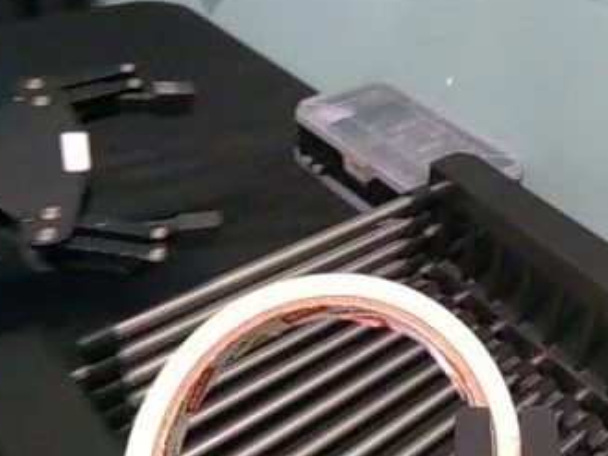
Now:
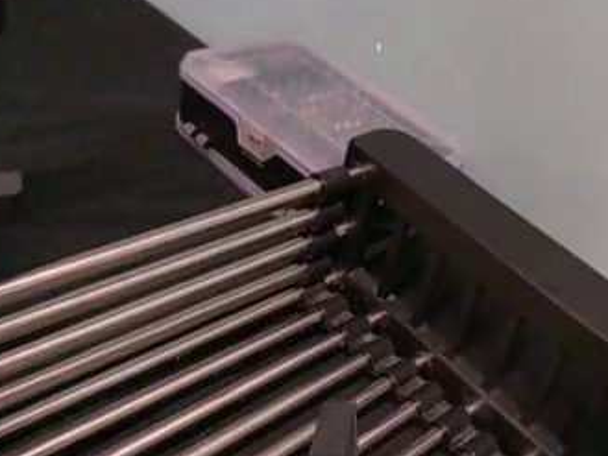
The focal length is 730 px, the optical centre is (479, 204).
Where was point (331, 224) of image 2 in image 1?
[421, 228]
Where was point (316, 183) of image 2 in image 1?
[409, 199]
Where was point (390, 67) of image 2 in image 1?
[461, 97]
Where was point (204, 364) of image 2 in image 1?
[338, 336]
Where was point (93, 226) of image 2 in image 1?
[246, 242]
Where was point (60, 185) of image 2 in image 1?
[218, 213]
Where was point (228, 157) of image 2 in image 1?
[338, 181]
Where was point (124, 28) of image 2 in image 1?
[247, 80]
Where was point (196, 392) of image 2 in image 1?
[334, 357]
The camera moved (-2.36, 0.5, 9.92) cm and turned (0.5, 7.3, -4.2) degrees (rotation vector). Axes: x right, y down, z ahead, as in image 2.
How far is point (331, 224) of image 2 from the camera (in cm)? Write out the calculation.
In image 1: (421, 228)
Lens distortion: small
Corrected for the turn = (421, 228) rotated by (-0.5, -7.3, 4.2) degrees = (324, 227)
Parallax in x = 324 - 331 = -7 px, too small to triangulate
Depth: about 33.5 cm
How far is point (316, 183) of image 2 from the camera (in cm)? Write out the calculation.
In image 1: (409, 199)
Lens distortion: small
Corrected for the turn = (409, 199) rotated by (-0.5, -7.3, 4.2) degrees = (314, 197)
Parallax in y = 197 - 183 = 14 px
Pixels from centre = 197 - 204 = -7 px
Depth = (focal length * move down - pixels from centre * move ahead) / parallax = (730 * 0.5 - (-7) * 9.92) / 14 = (365 - (-69.44)) / 14 = 434.44 / 14 = 31.0 cm
